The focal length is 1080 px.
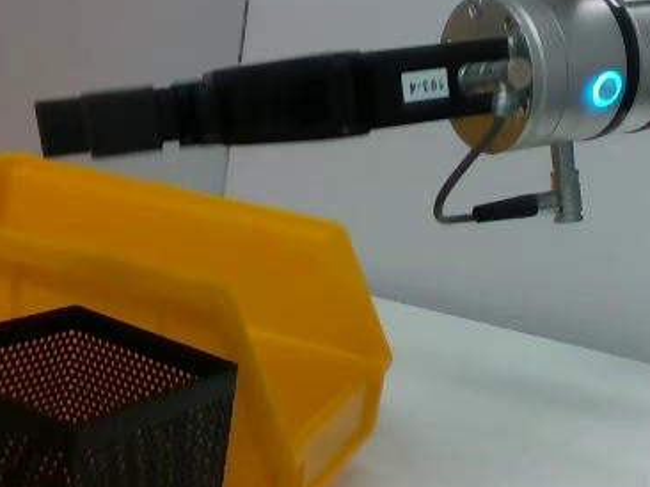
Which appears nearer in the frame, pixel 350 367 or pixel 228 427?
pixel 228 427

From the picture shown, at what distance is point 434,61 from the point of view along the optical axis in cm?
32.6

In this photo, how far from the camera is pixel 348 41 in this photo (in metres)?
0.842

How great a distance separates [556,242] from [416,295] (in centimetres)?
12.0

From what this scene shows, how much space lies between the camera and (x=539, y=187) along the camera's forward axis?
821 mm

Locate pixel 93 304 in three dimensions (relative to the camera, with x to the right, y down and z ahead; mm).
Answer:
(-86, 23, 407)

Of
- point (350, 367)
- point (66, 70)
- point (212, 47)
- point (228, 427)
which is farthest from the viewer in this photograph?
point (212, 47)

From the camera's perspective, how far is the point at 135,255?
0.536m

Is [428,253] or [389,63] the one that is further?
[428,253]

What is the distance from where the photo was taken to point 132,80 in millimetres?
724

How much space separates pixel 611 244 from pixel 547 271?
2.06 inches

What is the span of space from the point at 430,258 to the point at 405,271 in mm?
23

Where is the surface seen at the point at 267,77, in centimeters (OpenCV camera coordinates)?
(-1.7, -4.9, 31.9)

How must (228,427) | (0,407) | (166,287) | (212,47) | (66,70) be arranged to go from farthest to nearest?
(212,47), (66,70), (166,287), (228,427), (0,407)

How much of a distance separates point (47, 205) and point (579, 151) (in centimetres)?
42.3

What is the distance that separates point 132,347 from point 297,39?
530 millimetres

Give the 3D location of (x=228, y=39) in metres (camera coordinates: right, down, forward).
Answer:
(-0.074, -0.157, 0.841)

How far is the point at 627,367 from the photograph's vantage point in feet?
2.493

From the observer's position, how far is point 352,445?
484 millimetres

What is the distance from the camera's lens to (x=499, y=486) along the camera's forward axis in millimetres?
539

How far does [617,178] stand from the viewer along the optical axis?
805 mm

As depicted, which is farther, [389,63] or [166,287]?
[166,287]

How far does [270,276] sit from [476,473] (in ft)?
0.486
